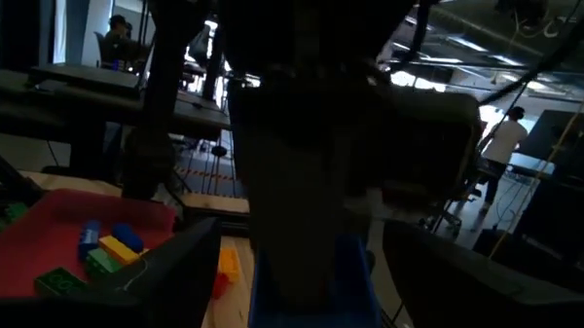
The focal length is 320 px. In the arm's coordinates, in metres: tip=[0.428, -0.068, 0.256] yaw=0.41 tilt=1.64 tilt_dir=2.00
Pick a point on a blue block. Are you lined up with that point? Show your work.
Blue block: pixel (352, 285)
Spot straight below the gripper: (305, 229)
Gap right in the image ~ 0.014 m
Gap up in the image ~ -0.020 m
Image right, in the arm's axes = (cos(yaw), sin(yaw)) = (cos(0.41), sin(0.41)) = (0.917, 0.399)
Image up, in the arm's axes = (-sin(yaw), cos(yaw)) = (-0.399, 0.917)
Move = gap right * image right + gap up * image up = 0.014 * (0.917, 0.399) + (-0.020) * (-0.399, 0.917) = (0.021, -0.013) m
Target = tip + move = (0.428, -0.068) + (0.021, -0.013) = (0.449, -0.081) m
Distance to move = sqrt(0.021**2 + (-0.013)**2) = 0.025 m
Lined up (within 0.02 m)? 0.025 >= 0.02, so no
